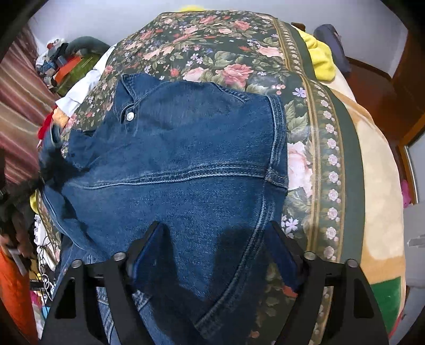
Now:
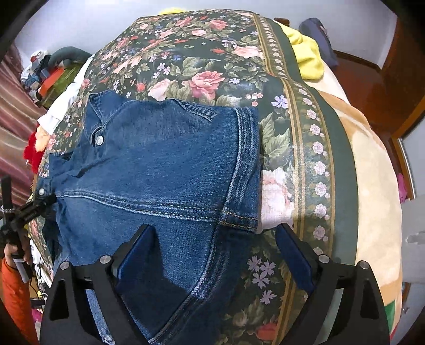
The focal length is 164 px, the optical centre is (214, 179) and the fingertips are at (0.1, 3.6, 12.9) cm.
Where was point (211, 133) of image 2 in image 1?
[248, 112]
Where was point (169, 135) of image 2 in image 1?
[207, 111]
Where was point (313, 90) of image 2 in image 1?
[326, 87]
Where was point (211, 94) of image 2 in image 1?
[242, 82]
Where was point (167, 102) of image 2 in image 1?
[206, 84]
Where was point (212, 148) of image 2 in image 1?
[253, 123]
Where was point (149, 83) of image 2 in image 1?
[183, 70]
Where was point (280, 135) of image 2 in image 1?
[300, 117]
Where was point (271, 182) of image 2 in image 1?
[293, 152]
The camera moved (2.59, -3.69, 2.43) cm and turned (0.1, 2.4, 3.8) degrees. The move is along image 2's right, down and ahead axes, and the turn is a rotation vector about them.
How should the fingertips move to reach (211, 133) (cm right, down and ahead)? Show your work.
Same point in image 1: (248, 112)
Lens distortion: too large to triangulate
Estimated depth ≈ 13.9 cm
Right of the camera = (x − centre x) × depth / focal length = (211 − 214) × 13.9 / 164 = -0.3 cm
Down from the camera = (y − centre y) × depth / focal length = (133 − 179) × 13.9 / 164 = -3.9 cm
Offset = (right, down, depth) − fingertips = (-0.3, -3.9, 13.9) − (0.1, 3.6, 12.9) = (-0.4, -7.5, 1.0) cm
Would closing now pinch that exact spot? no
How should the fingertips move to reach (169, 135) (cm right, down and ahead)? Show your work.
Same point in image 1: (207, 111)
Lens distortion: too large to triangulate
Estimated depth ≈ 15.9 cm
Right of the camera ≈ -4.6 cm
Down from the camera ≈ -4.5 cm
Offset = (right, down, depth) − fingertips = (-4.6, -4.5, 15.9) − (0.1, 3.6, 12.9) = (-4.7, -8.1, 3.0) cm
Would closing now pinch that exact spot? no
